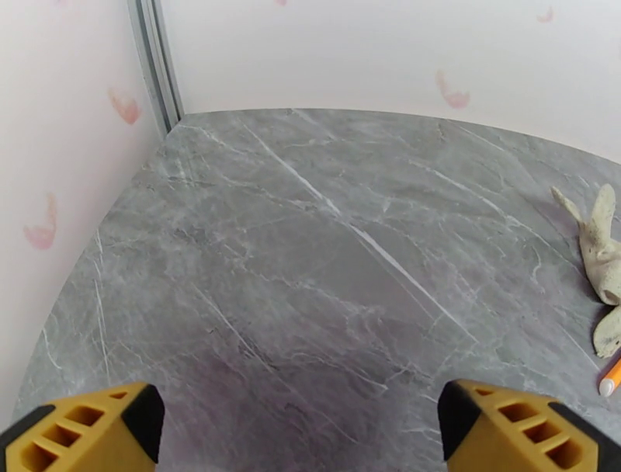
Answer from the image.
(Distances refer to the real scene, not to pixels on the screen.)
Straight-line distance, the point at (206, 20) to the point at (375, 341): four hundred thirty-four millimetres.
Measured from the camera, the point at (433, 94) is three hundred seventy-eight millimetres away.
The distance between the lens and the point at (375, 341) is one hundred ninety millimetres.
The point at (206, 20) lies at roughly three hundred forty-eight millimetres from the camera.
